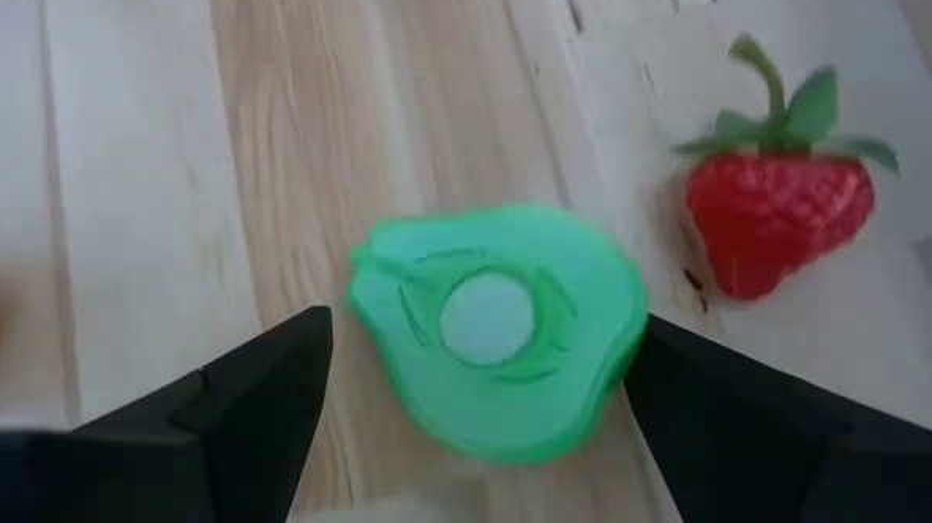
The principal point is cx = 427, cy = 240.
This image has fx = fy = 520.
(1) What are the components, in millimeters, of the vector that starts at the fingertips and ends at the green slice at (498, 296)? Use camera axes x right, y down, z forward.
Solution: [2, -9, -20]
